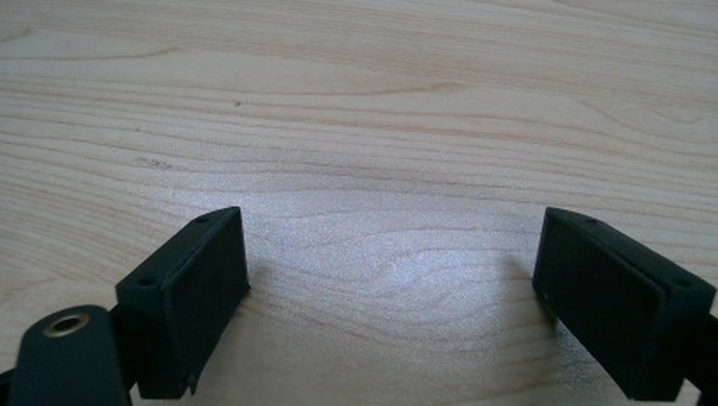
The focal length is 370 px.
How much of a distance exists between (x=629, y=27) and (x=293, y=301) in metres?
0.179

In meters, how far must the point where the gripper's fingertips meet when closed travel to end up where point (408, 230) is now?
0.007

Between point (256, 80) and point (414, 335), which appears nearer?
point (414, 335)

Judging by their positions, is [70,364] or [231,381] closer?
[70,364]

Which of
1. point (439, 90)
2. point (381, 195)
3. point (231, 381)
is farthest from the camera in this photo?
point (439, 90)

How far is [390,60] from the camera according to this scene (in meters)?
0.148

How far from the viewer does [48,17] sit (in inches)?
6.39

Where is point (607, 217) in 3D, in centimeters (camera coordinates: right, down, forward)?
(7.8, 0.5, 11.5)

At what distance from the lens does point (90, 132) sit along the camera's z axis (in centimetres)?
13.1

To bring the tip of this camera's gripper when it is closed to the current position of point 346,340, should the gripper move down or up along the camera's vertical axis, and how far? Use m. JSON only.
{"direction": "down", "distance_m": 0.030}

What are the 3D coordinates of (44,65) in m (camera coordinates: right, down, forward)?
(-0.127, -0.056, 0.148)

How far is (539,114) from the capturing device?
5.32 inches

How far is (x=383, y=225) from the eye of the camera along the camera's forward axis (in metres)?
0.113

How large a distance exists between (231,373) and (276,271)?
2.8 centimetres

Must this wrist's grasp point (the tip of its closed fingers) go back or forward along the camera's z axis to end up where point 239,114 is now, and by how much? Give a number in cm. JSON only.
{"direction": "forward", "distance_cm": 2.3}

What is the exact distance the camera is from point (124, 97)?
13.9 centimetres

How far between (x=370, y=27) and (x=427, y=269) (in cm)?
10.9

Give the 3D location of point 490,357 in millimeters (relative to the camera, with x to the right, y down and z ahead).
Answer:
(34, 40, 95)

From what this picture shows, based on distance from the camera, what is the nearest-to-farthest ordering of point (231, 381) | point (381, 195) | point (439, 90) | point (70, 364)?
point (70, 364), point (231, 381), point (381, 195), point (439, 90)

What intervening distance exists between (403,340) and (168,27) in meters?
0.159

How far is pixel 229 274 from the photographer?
0.081 meters

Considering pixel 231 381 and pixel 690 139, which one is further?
pixel 690 139

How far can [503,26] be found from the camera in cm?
15.8

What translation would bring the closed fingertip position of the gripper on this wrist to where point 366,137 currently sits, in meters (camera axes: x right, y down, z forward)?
(-0.006, -0.029, 0.018)

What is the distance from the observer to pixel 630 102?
0.138 meters

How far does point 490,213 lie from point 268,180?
0.237 feet

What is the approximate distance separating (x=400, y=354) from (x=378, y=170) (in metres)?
0.058
